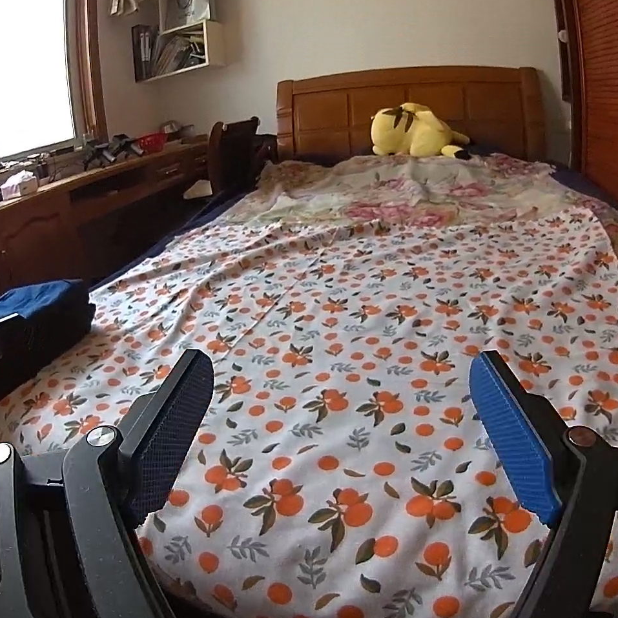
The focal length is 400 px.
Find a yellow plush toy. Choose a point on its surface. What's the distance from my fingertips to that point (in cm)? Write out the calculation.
Where the fingertips would meet: pixel (344, 362), depth ≈ 12.9 cm
Yellow plush toy: pixel (410, 129), depth ≈ 182.0 cm
Forward = object depth - fingertip depth = 182.0 - 12.9 = 169.1 cm
Right of the fingertips ≈ 32.8 cm
Down from the fingertips ≈ -62.2 cm
Total distance = √(forward² + right² + down²) = √(169.1² + 32.8² + (-62.2)²) = 183.1 cm
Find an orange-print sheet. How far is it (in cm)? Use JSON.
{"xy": [342, 505], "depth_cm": 31.4}
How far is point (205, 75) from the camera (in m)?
2.215
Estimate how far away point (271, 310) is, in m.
0.698
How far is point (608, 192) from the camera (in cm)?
129.8
